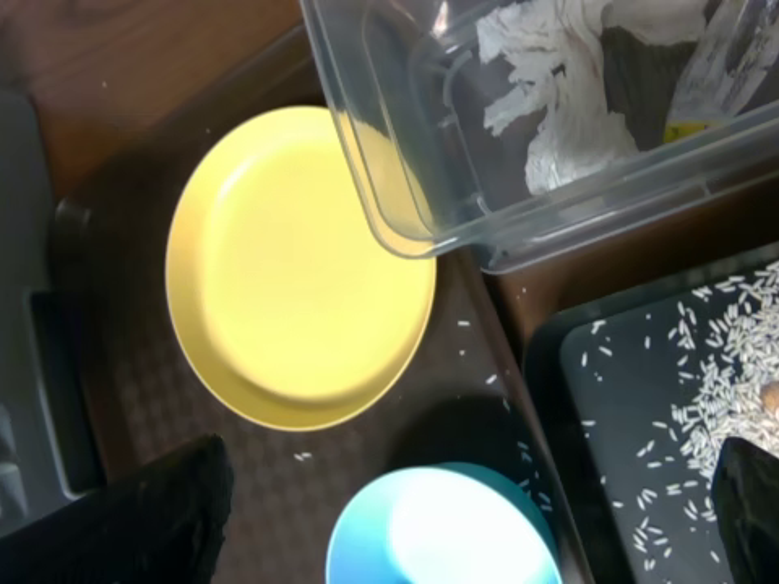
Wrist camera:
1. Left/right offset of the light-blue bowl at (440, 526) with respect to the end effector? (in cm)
Left: 1.5 centimeters
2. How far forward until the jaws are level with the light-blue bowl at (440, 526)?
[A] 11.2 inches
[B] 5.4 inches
B
